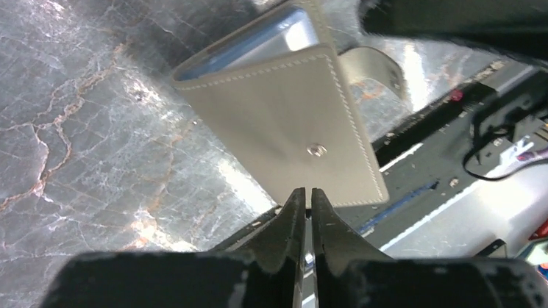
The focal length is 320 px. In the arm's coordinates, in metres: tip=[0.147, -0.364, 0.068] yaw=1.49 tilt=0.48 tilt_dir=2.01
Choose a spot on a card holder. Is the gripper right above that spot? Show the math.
Card holder: at (276, 106)
Spot straight below the gripper: (290, 168)
Offset right in the image ≈ -0.007 m
Offset up in the image ≈ 0.040 m
Image right, in the arm's axes = (cos(yaw), sin(yaw)) = (cos(1.49), sin(1.49)) = (0.081, 0.997)
Image up, in the arm's axes = (-sin(yaw), cos(yaw)) = (-0.997, 0.081)
Move = offset right × image right + offset up × image up = -0.007 × (0.081, 0.997) + 0.040 × (-0.997, 0.081) = (-0.040, -0.004) m
Target = tip + move = (0.147, -0.364) + (-0.040, -0.004) = (0.107, -0.368) m
Distance to move = √((-0.040)² + (-0.004)²) = 0.040 m
Lined up (within 0.02 m)? 0.040 ≥ 0.02, so no
